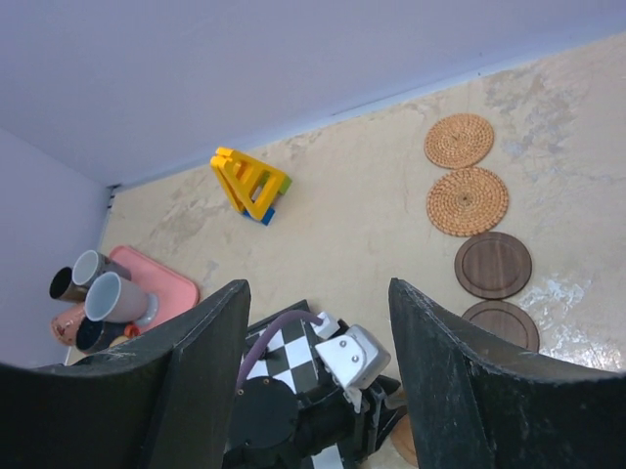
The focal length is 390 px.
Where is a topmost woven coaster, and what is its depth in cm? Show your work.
Position in the image: (460, 141)
Opposite edges: (425, 141), (493, 141)
Size in the image = 493 - 425 = 68 px
Actual size: about 9.8 cm
Depth = focal length * actual size / size in the image = 390 * 9.8 / 68 = 56.2 cm
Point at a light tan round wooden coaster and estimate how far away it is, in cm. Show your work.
Position in the image: (468, 200)
Opposite edges: (430, 220), (503, 184)
Size in the image = sqrt((503 - 430)^2 + (220 - 184)^2) = 81 px
Actual size: about 10.7 cm
Depth = focal length * actual size / size in the image = 390 * 10.7 / 81 = 51.5 cm
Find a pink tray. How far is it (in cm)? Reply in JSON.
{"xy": [177, 292], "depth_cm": 70.9}
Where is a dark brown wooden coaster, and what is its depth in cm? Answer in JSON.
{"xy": [492, 261], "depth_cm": 48.3}
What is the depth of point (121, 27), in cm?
58.8
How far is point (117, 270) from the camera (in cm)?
76.4
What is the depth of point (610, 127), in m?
0.49
